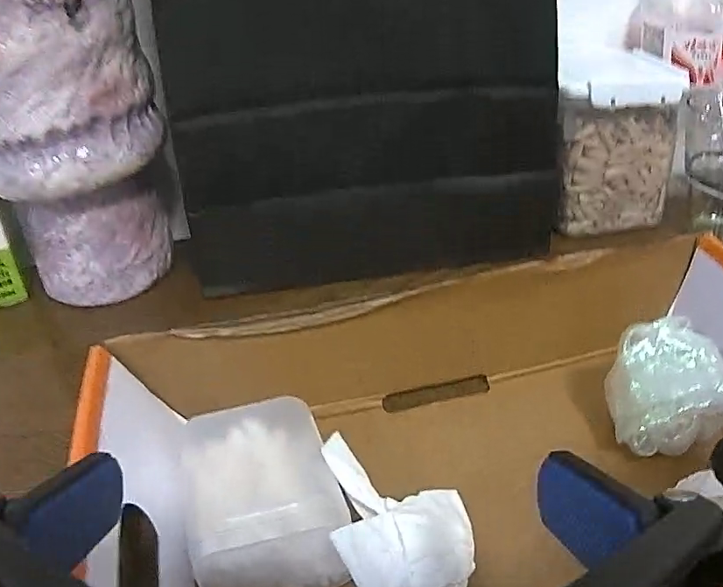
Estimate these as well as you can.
Which one is more distant from the lens: the point at (94, 240) or the point at (59, 422)?
a: the point at (94, 240)
b: the point at (59, 422)
Answer: a
What depth would a depth sensor at the camera report for the point at (352, 67)?
a: 664 millimeters
b: 395 millimeters
c: 1118 millimeters
Answer: b
What is the distance between the point at (610, 115) and the point at (59, 422), measured point to point?
a: 420 millimeters
b: 203 millimeters
Answer: a
